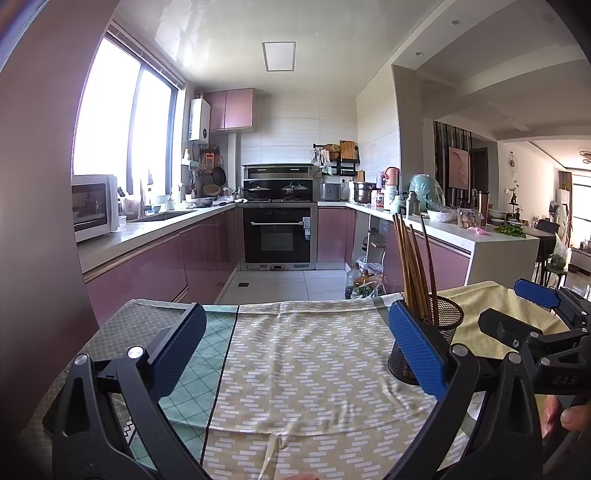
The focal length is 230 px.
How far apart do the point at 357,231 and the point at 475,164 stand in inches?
125.21

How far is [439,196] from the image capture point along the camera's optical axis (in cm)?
158.1

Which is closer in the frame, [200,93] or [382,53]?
[382,53]

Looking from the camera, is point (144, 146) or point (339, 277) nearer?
point (144, 146)

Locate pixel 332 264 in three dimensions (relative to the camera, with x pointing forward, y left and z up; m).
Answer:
(2.674, -0.420, -0.305)

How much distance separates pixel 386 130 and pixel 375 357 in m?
2.236

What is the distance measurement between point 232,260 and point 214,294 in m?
0.676

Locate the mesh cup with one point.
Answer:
(444, 331)

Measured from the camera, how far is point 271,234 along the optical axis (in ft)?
8.387

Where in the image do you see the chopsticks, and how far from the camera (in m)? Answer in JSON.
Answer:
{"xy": [414, 266], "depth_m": 0.278}

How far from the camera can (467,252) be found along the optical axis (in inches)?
26.77

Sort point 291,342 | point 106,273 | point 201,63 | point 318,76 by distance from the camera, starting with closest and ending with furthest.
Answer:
1. point 291,342
2. point 106,273
3. point 201,63
4. point 318,76

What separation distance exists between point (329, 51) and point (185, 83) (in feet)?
5.250

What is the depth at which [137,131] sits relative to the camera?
1464 mm

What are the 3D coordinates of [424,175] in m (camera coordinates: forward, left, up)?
(1.624, -1.060, 0.532)

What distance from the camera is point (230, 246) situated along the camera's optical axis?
2329 mm

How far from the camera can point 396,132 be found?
69.19 inches

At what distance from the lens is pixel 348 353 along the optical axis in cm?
30.6

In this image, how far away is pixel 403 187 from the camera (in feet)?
5.982
